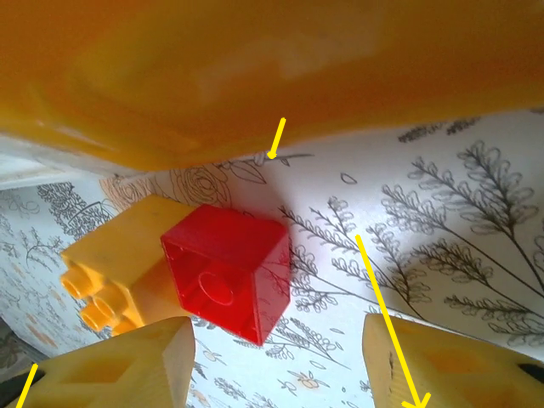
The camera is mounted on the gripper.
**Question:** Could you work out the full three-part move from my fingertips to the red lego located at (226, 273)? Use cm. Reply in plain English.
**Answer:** Estimate: 1.4 cm to the left, 1.6 cm up and 0.5 cm forward.

